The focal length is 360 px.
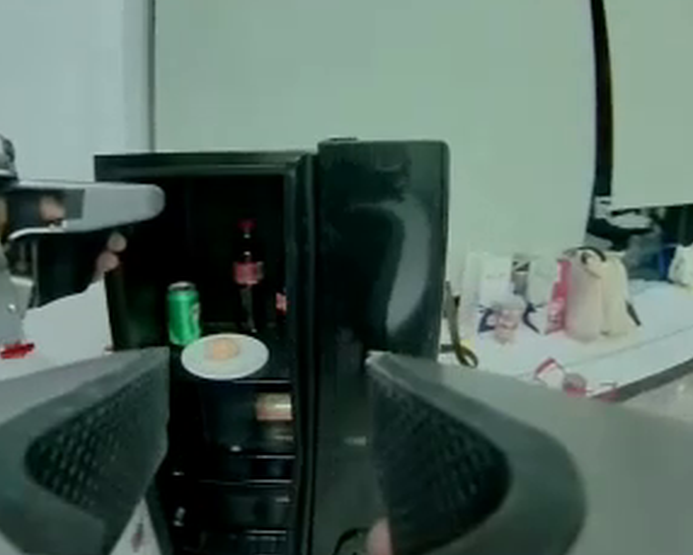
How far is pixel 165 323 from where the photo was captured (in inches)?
26.84

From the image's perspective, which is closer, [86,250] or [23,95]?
[86,250]

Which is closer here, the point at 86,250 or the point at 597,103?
the point at 86,250

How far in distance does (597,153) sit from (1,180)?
1.81m

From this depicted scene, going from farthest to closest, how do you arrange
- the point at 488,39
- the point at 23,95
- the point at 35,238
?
the point at 488,39
the point at 23,95
the point at 35,238

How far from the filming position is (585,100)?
128.9 centimetres

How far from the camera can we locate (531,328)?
139.5 centimetres

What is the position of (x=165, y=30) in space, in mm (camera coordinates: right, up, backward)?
(-554, 762, -877)

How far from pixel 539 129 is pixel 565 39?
38.8 cm

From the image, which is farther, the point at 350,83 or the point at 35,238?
the point at 350,83

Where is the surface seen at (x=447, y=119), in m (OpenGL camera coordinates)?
(0.364, 0.520, -1.192)

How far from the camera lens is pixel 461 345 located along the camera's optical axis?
122.6 centimetres

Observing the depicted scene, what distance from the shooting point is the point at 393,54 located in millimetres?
1072

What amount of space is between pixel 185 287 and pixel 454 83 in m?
1.08

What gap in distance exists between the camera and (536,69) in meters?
1.20

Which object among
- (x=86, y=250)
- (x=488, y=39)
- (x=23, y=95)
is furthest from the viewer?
(x=488, y=39)

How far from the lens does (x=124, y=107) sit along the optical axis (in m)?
0.80

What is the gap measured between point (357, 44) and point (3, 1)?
3.951 ft

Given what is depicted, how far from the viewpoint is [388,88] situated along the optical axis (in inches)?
43.65

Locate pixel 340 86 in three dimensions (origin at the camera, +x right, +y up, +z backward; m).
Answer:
(-0.001, 0.604, -1.070)

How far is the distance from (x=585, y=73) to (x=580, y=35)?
0.516ft

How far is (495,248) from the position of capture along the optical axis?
1407 millimetres

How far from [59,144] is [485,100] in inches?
56.63
